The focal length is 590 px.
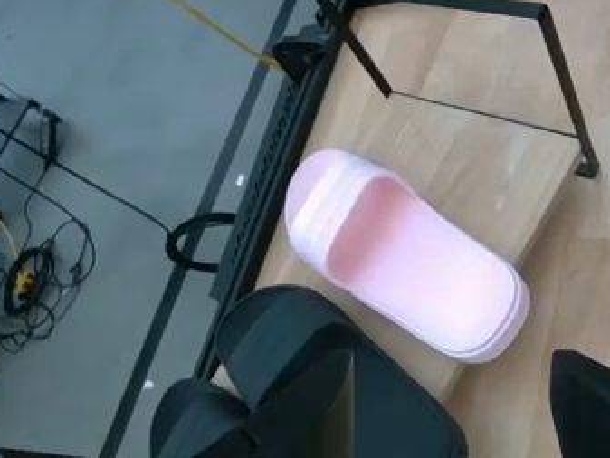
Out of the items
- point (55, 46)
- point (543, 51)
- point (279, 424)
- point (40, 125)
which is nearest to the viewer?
point (279, 424)

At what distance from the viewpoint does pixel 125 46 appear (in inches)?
114.28

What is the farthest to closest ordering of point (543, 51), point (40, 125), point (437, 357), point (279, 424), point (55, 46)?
point (55, 46), point (40, 125), point (543, 51), point (437, 357), point (279, 424)

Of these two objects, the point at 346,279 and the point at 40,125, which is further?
the point at 40,125

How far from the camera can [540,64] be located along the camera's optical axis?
531 mm

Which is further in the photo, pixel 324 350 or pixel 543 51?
pixel 543 51

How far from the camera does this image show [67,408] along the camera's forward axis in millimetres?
2004

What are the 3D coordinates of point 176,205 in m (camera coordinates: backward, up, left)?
(-2.163, 0.079, 0.440)

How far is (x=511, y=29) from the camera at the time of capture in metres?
0.570

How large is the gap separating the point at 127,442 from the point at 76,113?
1652mm

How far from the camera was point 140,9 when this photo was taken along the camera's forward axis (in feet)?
9.779

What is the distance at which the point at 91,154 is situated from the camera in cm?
263.8

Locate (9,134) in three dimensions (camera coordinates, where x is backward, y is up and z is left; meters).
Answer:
(-2.877, 0.414, 1.300)

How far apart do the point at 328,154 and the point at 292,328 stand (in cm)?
16.1

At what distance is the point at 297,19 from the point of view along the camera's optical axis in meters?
2.257

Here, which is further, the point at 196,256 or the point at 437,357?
the point at 196,256

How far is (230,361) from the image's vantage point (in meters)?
0.455

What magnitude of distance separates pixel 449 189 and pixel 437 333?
0.140 m

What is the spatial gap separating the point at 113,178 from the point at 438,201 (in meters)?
2.172

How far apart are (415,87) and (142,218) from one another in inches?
69.88

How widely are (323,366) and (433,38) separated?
23.19 inches

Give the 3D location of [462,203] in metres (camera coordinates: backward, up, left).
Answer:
(-0.455, 0.020, -0.125)

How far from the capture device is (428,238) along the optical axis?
0.419 metres
